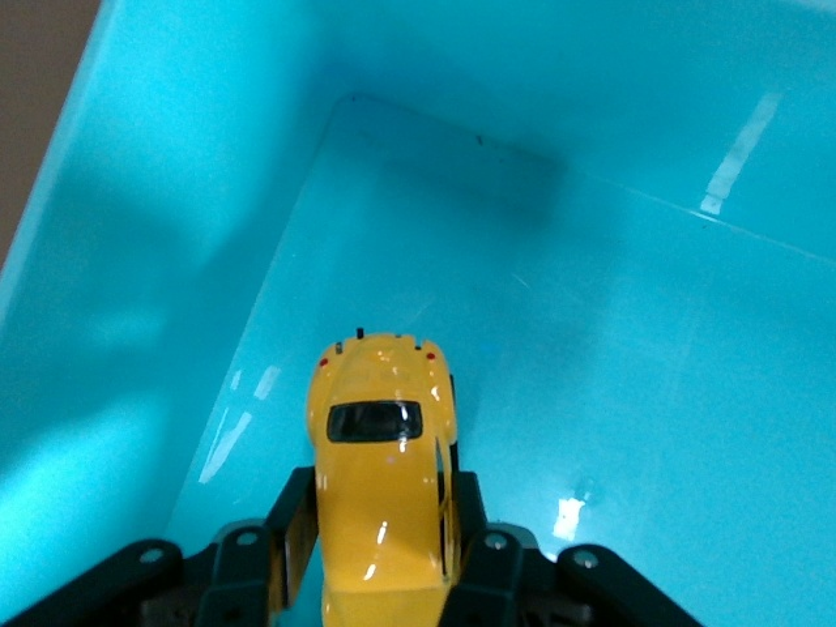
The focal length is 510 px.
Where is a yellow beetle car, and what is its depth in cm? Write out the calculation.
Pixel: (382, 404)
Opposite edges: (316, 479), (451, 476)
Size in the image = √((451 − 316)² + (479 − 476)²) = 135 px
Actual size ≈ 3.9 cm
Depth = focal length × actual size / size in the image = 510 × 3.9 / 135 = 14.7 cm
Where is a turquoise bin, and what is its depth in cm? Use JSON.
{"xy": [579, 195], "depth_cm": 19.1}
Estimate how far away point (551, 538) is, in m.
0.192
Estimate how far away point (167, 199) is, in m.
0.143
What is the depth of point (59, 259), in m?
0.119
